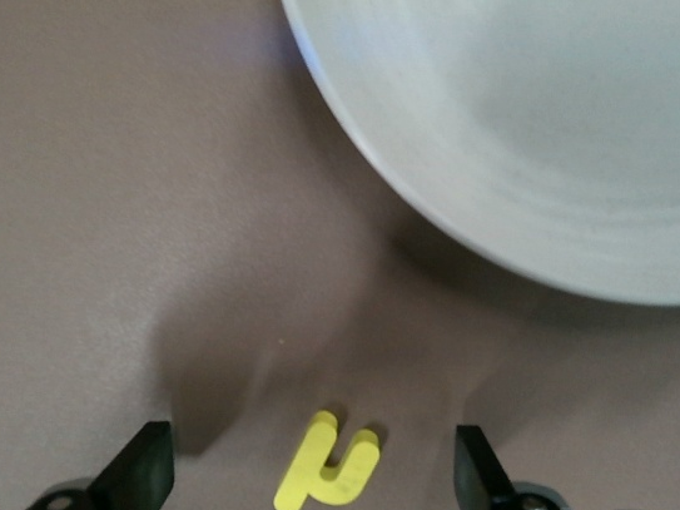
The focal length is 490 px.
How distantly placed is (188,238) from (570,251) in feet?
0.35

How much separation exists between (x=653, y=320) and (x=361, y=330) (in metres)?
0.09

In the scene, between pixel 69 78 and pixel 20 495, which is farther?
pixel 20 495

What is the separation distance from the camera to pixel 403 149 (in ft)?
0.40

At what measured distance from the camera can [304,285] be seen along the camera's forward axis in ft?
0.48

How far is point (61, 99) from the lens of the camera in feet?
0.46

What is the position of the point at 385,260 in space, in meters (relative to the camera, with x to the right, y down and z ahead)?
(0.013, 0.002, 0.144)

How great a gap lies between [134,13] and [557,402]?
170mm

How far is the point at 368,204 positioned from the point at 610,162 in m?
0.07

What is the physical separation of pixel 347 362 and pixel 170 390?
5.6 cm

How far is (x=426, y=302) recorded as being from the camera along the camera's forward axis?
145 millimetres

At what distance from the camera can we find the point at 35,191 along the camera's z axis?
0.14 meters

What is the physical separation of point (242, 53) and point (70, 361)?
108 mm

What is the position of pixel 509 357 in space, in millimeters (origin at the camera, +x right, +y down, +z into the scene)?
(52, 32, 147)

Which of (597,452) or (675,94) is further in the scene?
(597,452)

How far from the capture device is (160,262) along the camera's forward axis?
146 millimetres

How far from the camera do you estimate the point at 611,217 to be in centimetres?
13.1

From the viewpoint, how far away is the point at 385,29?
0.413 ft

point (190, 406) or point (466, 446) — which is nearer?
point (466, 446)

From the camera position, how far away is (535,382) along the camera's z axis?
0.485ft

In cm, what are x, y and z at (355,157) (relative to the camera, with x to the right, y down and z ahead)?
(0.4, -2.8, 14.0)
